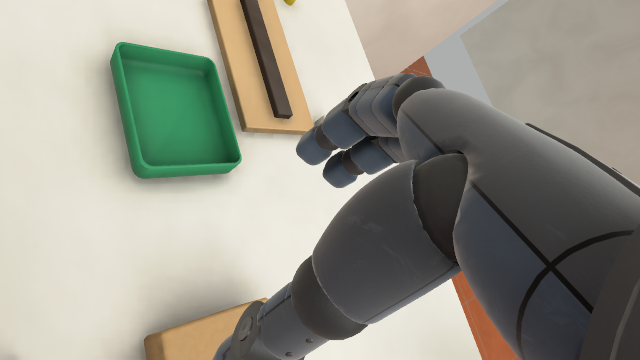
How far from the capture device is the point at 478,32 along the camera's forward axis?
3.678m

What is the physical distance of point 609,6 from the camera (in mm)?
2918

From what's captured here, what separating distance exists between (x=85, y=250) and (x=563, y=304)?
31.5 cm

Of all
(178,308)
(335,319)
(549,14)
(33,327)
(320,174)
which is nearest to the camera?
(335,319)

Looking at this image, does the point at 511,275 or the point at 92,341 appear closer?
the point at 511,275

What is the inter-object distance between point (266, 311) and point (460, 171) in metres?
0.065

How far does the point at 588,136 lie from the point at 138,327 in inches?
147.30

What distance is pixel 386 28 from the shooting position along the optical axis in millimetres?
1483

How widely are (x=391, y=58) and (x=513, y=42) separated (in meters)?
2.415

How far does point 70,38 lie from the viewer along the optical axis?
0.330m

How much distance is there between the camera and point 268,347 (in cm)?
9.8

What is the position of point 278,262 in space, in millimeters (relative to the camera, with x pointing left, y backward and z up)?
(45, -382, -89)

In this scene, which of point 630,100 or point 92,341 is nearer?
point 92,341

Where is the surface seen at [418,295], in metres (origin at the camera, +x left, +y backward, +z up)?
(-0.022, -0.079, -0.026)

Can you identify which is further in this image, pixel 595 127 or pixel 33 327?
pixel 595 127

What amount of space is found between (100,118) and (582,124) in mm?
3737

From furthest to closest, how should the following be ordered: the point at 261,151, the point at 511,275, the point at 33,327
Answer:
the point at 261,151, the point at 33,327, the point at 511,275

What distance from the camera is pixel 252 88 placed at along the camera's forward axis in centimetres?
43.8

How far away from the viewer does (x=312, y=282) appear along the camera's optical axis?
0.087 meters

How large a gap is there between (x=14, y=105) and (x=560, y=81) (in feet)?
12.649

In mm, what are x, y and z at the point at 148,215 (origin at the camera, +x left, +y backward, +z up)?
(152, -315, -31)

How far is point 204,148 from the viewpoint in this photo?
1.226 ft

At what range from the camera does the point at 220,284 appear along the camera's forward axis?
333mm
